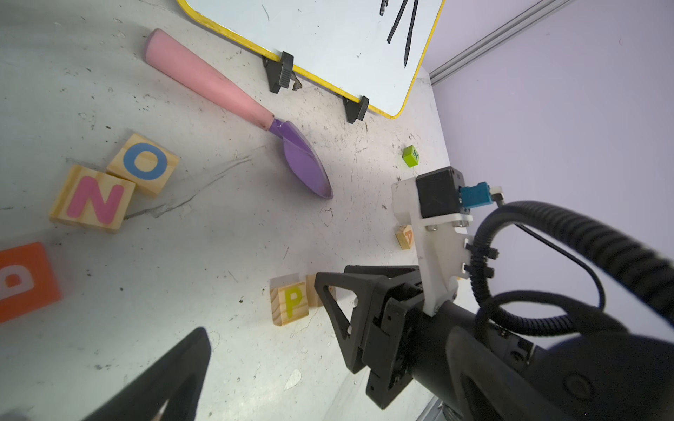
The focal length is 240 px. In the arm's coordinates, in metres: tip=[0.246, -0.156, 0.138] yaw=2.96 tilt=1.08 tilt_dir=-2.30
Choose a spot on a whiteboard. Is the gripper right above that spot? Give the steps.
Whiteboard: at (328, 37)
Where the gripper would land: (216, 327)
Gap right in the image: about 0.055 m
Gap up in the image: about 0.291 m
Image right, in the arm's axes = (cos(yaw), sin(yaw)) = (cos(2.96), sin(2.96)) = (-0.984, 0.181)
Image up, in the arm's axes = (-sin(yaw), cos(yaw)) = (-0.181, -0.984)
Move = gap right * image right + gap up * image up = 0.055 * (-0.984, 0.181) + 0.291 * (-0.181, -0.984) = (-0.107, -0.276) m
Target = tip + move = (0.246, -0.156) + (-0.107, -0.276) = (0.139, -0.432) m
Distance to move = sqrt((-0.107)^2 + (-0.276)^2) = 0.296 m
Lined up (within 0.02 m)? 0.296 >= 0.02, so no
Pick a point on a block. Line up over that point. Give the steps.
Block: at (405, 237)
Where the gripper would land: (216, 327)
Gap right in the image: about 0.277 m
Gap up in the image: about 0.114 m
Image right, in the arm's axes = (cos(yaw), sin(yaw)) = (cos(2.96), sin(2.96)) = (-0.984, 0.181)
Image up, in the arm's axes = (-sin(yaw), cos(yaw)) = (-0.181, -0.984)
Move = gap right * image right + gap up * image up = 0.277 * (-0.984, 0.181) + 0.114 * (-0.181, -0.984) = (-0.293, -0.062) m
Target = tip + move = (0.246, -0.156) + (-0.293, -0.062) = (-0.047, -0.218) m
Distance to move = sqrt((-0.293)^2 + (-0.062)^2) = 0.299 m
Lined up already (within 0.02 m)? 0.299 >= 0.02, so no
